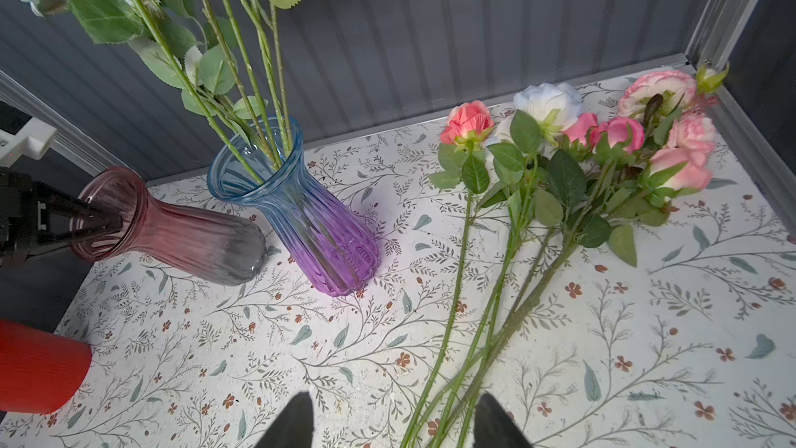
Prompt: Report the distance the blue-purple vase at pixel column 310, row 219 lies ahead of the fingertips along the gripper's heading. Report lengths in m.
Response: Approximately 0.246 m

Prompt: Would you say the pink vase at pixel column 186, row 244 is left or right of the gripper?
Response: Left

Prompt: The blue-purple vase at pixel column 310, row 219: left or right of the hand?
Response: Left

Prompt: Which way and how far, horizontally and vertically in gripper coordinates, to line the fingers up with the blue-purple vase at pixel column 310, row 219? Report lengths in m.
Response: 0.085 m to the left, 0.055 m down

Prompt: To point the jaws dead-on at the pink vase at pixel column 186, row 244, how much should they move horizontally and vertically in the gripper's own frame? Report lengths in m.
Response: 0.250 m to the left, 0.103 m down

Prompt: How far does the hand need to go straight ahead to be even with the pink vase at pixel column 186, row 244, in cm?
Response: Approximately 28.4 cm

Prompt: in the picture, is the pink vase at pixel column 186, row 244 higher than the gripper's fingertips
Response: Yes

